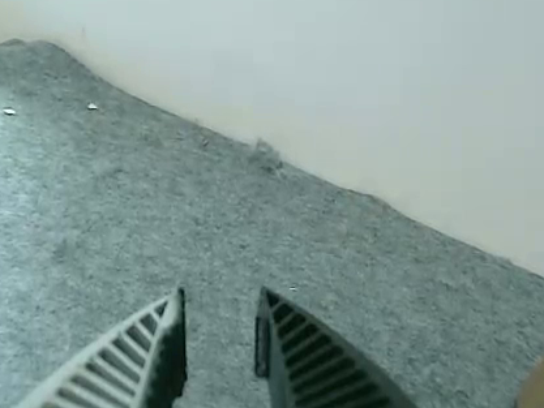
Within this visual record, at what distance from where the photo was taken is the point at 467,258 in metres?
0.368

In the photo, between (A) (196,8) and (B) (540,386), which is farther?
(A) (196,8)

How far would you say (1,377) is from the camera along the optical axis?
0.782 feet

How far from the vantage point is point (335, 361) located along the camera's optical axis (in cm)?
10.0

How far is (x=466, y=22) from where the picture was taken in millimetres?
415

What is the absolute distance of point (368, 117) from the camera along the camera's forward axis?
0.469 meters

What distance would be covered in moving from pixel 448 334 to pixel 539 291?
0.081 meters

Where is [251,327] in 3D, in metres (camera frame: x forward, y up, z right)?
(0.288, -0.061, -0.010)

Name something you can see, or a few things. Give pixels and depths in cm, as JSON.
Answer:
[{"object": "white wall", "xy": [385, 42], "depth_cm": 44.7}]

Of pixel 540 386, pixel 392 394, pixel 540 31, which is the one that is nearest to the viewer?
pixel 392 394

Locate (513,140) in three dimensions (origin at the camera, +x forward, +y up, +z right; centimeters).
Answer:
(44.1, 4.7, 17.7)

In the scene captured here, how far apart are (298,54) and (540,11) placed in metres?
0.175

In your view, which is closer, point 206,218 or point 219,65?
point 206,218

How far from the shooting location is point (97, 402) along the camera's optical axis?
93 millimetres

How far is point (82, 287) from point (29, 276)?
0.026m

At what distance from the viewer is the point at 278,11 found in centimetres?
46.6

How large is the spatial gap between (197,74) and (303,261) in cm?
23.5

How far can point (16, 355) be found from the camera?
9.74 inches
